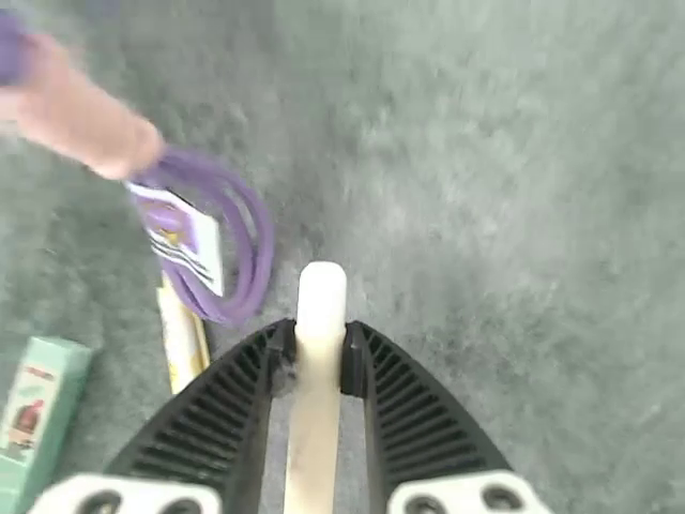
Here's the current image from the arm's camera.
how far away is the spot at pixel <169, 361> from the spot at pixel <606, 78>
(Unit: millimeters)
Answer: About 207 mm.
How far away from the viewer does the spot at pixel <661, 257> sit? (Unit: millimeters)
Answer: About 189 mm.
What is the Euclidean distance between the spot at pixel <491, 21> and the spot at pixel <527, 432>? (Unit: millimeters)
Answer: About 166 mm.
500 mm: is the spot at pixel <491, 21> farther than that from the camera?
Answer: No.
